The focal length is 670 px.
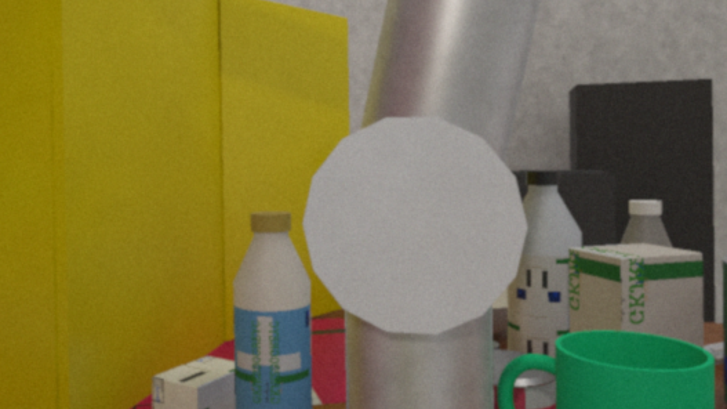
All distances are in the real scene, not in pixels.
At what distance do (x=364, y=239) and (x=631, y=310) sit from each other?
0.337m

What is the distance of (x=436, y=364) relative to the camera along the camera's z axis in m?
0.297

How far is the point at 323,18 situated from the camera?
0.855 metres

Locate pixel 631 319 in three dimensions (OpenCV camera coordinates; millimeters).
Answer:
(201, 87, 544)

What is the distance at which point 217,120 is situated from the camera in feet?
2.371

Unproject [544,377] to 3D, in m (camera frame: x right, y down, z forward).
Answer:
(0.137, 0.132, 0.543)

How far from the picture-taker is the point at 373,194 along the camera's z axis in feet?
0.914

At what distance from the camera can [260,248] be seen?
1.586 feet

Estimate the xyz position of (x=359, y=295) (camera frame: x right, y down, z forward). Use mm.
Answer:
(-2, 37, 282)

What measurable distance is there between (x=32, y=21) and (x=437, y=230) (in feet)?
1.134

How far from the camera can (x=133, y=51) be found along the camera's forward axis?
21.44 inches

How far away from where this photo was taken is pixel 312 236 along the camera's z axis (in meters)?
0.283

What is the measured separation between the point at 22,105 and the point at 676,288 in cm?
51.3

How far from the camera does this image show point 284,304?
0.476 meters

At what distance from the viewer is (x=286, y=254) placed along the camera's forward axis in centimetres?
48.5
